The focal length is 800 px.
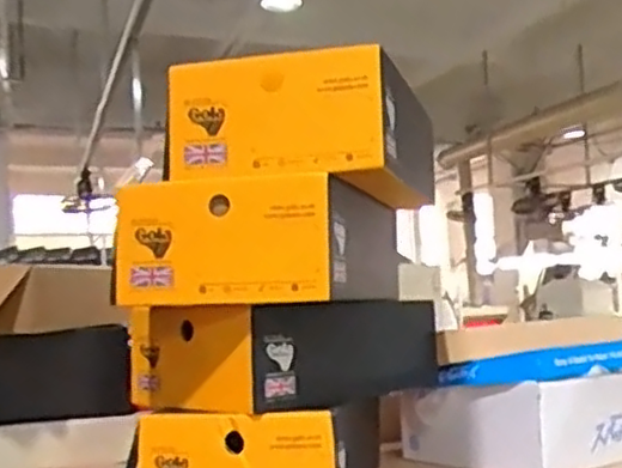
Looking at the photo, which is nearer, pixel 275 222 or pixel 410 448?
pixel 275 222

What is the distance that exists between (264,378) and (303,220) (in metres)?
0.157

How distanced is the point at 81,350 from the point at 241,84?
47.2 cm

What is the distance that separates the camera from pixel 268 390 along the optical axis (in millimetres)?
773

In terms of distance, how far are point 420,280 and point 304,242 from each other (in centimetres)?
144.5

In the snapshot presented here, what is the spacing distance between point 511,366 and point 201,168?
437mm

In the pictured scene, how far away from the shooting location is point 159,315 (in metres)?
0.861

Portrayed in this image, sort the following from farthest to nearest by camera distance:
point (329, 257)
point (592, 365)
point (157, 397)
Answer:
point (592, 365) → point (157, 397) → point (329, 257)

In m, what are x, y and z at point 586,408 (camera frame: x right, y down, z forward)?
(0.328, 0.208, 0.945)

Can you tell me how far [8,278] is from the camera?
97.2cm

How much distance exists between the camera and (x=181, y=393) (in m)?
0.874

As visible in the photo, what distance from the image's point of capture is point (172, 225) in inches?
30.77

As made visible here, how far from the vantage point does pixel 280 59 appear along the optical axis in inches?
30.58

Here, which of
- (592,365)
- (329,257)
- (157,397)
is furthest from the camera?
(592,365)

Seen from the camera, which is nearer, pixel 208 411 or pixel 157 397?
pixel 208 411

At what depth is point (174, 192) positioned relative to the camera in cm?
78.3

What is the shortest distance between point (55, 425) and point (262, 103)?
547mm

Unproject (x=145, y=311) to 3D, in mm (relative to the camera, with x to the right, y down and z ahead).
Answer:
(-177, 83, 879)

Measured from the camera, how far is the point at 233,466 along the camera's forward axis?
2.545 ft

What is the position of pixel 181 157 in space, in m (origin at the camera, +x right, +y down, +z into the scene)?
(-0.127, -0.076, 0.801)

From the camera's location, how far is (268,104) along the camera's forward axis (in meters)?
0.800

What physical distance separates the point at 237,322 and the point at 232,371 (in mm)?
50
